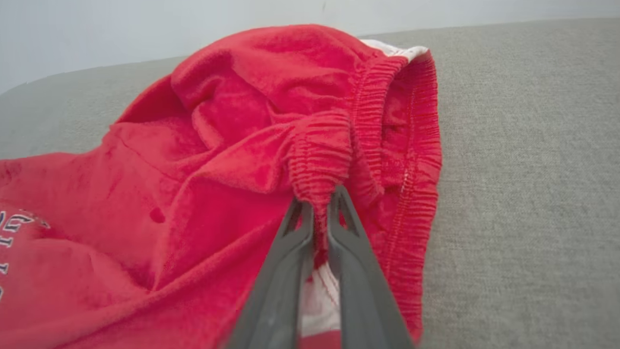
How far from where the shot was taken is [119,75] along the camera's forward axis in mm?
378

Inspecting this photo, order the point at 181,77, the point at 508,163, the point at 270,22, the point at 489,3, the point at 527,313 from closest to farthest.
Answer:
1. the point at 527,313
2. the point at 508,163
3. the point at 181,77
4. the point at 489,3
5. the point at 270,22

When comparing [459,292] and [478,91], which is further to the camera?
[478,91]

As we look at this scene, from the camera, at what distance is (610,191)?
122 millimetres

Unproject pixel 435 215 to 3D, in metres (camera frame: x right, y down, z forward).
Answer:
(0.061, 0.020, 0.136)

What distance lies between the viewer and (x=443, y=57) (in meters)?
0.248

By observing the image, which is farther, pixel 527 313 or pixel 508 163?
pixel 508 163

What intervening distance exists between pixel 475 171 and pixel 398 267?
7.2cm

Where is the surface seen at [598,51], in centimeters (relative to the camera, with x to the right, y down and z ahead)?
(23.2, -10.0, 21.0)

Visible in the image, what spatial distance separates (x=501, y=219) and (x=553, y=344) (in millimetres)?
53

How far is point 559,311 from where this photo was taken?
0.097m

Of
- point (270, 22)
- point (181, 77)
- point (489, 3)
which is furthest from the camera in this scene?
point (270, 22)

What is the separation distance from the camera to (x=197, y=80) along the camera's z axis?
19.0 centimetres

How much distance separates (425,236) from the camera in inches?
4.91

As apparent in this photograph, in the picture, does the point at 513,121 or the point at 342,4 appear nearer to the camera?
the point at 513,121

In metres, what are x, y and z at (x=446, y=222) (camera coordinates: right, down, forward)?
(0.065, 0.023, 0.132)

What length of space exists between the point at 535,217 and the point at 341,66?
0.412 ft

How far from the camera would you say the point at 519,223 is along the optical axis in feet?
0.402

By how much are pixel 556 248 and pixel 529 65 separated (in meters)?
0.165

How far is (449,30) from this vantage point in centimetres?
30.5

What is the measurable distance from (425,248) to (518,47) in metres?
0.225

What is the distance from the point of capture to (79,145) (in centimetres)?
25.3

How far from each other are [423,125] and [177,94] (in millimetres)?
157
